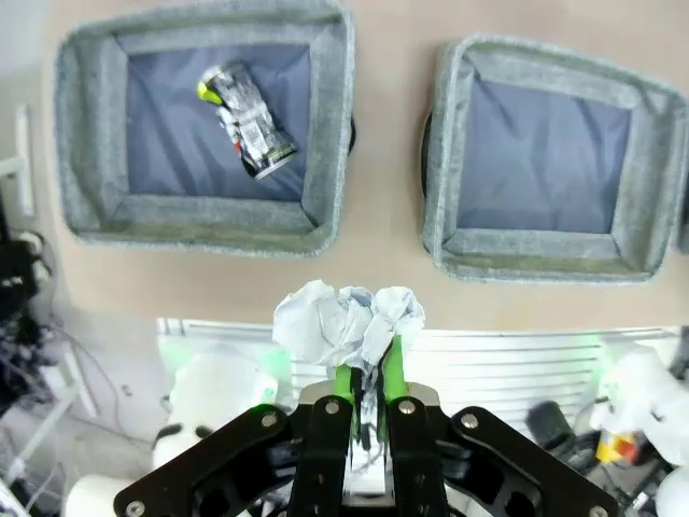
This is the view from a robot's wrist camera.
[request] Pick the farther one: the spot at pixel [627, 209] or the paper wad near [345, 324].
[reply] The spot at pixel [627, 209]
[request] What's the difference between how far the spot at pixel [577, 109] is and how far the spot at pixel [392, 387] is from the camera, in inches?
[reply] Approximately 10.3 inches
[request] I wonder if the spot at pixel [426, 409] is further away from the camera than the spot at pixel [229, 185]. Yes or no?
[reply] No
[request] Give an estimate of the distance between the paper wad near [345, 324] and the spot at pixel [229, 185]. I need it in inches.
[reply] Approximately 11.5 inches
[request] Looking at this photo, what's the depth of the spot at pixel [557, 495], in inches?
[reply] Approximately 2.9 inches
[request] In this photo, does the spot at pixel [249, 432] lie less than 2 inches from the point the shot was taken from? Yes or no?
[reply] No
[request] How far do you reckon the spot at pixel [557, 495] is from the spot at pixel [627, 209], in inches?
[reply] Approximately 18.1 inches
